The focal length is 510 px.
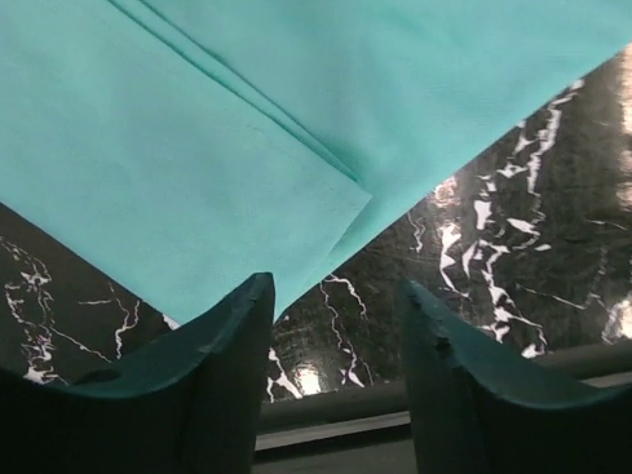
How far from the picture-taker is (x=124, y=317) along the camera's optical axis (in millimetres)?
254

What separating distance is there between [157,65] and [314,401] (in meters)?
0.18

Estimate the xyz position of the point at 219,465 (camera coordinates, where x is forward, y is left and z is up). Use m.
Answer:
(0.087, 0.017, -0.039)

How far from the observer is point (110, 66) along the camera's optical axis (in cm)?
20.2

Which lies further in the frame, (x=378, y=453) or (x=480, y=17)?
(x=378, y=453)

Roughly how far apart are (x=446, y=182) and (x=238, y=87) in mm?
97

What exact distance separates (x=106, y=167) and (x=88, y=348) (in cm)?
10.0

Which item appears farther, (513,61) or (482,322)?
(482,322)

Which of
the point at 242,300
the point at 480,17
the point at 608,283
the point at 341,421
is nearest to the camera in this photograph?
the point at 242,300

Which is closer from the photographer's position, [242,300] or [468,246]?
[242,300]

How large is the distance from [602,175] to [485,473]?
0.645 ft

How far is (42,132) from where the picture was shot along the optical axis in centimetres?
21.5

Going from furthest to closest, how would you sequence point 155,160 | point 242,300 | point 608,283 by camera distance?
point 608,283, point 155,160, point 242,300

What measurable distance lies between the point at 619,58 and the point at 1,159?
0.26 metres

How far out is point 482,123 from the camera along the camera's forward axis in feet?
0.66

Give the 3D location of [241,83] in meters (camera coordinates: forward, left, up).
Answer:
(0.204, 0.030, 0.062)

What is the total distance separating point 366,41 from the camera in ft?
0.64

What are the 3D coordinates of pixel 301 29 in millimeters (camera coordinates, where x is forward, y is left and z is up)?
(194, 5, 81)

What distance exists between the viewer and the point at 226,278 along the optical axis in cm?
23.2

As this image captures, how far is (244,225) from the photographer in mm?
228

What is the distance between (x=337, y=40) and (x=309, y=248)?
8.7 centimetres

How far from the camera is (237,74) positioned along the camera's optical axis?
0.665 ft

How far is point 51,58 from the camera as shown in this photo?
20.2cm
